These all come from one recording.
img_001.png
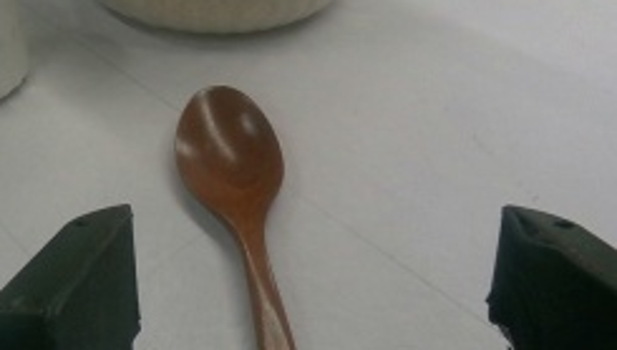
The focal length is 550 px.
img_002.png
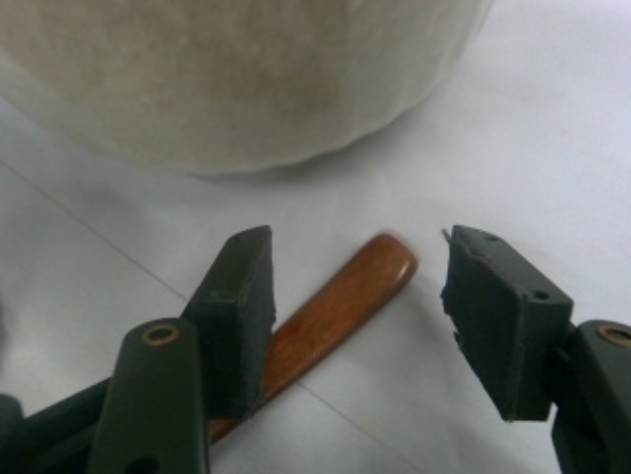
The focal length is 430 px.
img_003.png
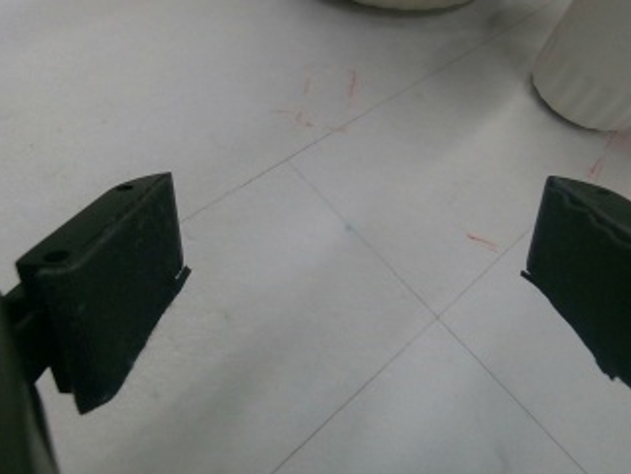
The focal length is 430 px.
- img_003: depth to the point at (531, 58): 24.2 centimetres.
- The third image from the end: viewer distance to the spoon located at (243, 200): 20.0 centimetres.
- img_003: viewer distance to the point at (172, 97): 20.1 centimetres.
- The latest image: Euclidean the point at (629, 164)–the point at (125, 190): 23.3 centimetres.
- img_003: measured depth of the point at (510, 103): 22.3 centimetres.
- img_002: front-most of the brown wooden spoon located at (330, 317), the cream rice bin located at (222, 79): The cream rice bin.
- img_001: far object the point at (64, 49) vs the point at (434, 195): The point at (64, 49).
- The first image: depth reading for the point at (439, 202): 22.7 centimetres.
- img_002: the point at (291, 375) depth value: 11.1 centimetres.
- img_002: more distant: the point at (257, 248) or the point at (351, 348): The point at (351, 348).
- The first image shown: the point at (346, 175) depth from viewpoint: 23.2 centimetres.
